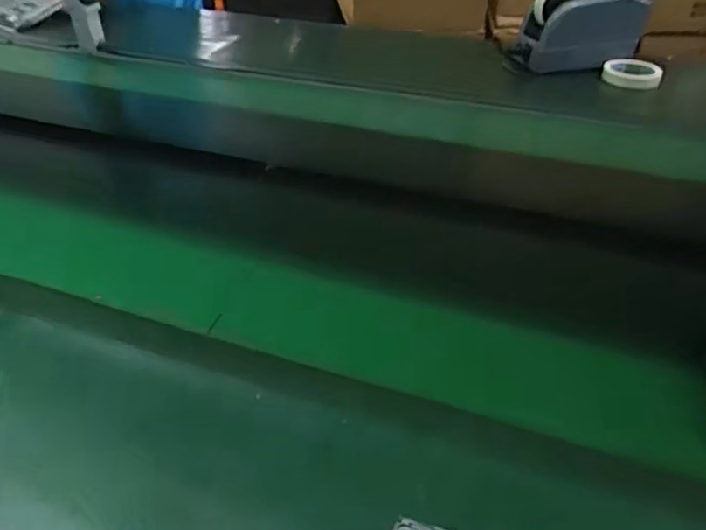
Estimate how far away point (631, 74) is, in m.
1.106
